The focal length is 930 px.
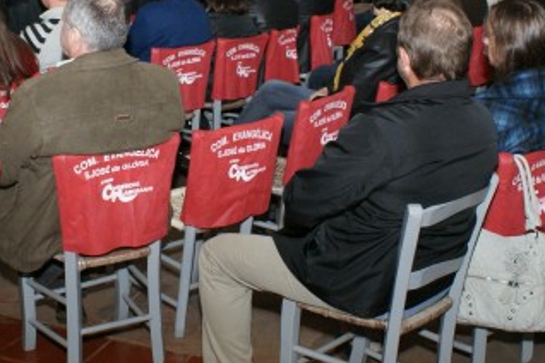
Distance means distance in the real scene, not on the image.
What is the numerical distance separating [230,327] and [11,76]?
4.80 ft

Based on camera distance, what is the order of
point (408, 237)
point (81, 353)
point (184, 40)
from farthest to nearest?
1. point (184, 40)
2. point (81, 353)
3. point (408, 237)

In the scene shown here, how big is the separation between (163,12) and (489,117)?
2.45 meters

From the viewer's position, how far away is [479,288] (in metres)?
2.93

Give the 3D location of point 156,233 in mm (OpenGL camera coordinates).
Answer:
(-372, -168, -2992)

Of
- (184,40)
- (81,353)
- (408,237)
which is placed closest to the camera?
(408,237)

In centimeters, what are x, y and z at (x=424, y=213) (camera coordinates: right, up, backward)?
(38, -8, -244)

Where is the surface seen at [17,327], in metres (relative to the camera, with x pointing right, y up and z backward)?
(-0.95, -0.55, -3.46)

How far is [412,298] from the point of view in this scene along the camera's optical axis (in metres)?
2.74

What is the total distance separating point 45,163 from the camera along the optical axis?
2913 mm

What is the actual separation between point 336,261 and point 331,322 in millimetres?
1055

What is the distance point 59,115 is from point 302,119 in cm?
95

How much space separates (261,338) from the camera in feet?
11.4

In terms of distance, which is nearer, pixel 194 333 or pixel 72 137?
pixel 72 137

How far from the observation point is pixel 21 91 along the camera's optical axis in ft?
9.25

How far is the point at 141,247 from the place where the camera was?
9.93ft

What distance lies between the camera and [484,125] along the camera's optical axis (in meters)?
2.60

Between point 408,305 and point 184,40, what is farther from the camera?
point 184,40

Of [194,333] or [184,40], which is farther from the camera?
[184,40]

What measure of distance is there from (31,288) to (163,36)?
1910mm

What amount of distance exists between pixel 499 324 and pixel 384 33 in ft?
5.38

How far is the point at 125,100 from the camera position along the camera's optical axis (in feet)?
9.71

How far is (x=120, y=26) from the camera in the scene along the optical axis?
2953 millimetres
